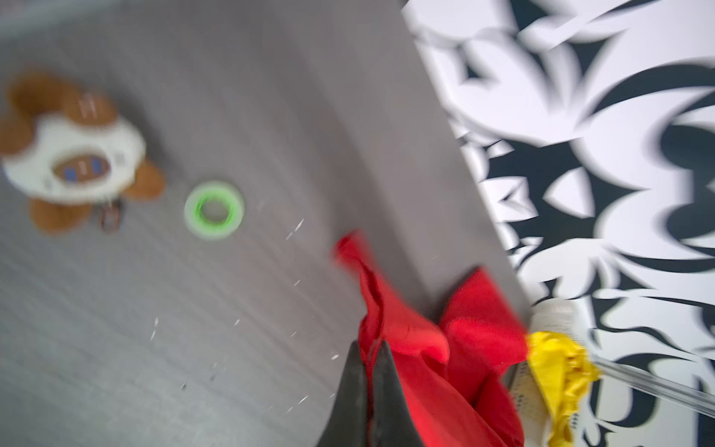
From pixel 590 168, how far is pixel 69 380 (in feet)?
2.382

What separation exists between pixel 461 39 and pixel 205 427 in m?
0.629

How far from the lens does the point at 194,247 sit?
0.248 meters

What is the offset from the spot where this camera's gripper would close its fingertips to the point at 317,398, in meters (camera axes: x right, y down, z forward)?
(-0.062, 0.173, 0.232)

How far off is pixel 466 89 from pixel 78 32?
53.2 cm

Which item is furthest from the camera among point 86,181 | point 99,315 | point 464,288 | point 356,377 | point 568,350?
point 568,350

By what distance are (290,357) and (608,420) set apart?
0.914 meters

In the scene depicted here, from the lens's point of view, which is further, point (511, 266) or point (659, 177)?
point (511, 266)

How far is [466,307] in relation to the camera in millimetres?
473

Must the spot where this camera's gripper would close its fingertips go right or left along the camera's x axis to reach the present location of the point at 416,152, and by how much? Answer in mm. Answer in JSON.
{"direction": "right", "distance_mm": 91}

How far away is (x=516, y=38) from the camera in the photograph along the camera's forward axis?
1.324ft

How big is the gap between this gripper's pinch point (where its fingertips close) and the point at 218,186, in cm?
23.3

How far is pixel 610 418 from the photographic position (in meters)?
0.680

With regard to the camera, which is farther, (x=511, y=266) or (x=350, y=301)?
(x=511, y=266)

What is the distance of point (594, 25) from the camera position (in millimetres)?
346

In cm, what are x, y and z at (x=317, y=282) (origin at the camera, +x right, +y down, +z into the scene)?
(-6.2, 8.3, 32.8)

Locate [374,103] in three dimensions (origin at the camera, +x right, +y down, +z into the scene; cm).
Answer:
(1.4, -16.0, 38.6)

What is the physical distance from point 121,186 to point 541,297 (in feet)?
3.065

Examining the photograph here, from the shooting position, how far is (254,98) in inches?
11.12

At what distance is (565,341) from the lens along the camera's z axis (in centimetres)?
58.6

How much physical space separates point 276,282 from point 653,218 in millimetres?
645

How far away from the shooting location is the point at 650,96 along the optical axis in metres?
0.356

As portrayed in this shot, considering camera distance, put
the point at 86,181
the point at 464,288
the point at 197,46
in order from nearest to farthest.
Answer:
the point at 86,181, the point at 197,46, the point at 464,288

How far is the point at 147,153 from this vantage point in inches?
8.95

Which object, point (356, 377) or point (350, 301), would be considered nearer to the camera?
point (356, 377)

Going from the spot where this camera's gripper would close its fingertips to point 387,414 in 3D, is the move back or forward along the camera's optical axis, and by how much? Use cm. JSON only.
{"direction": "back", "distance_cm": 3.3}

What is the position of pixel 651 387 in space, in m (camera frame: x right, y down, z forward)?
(0.766, 0.434, 0.668)
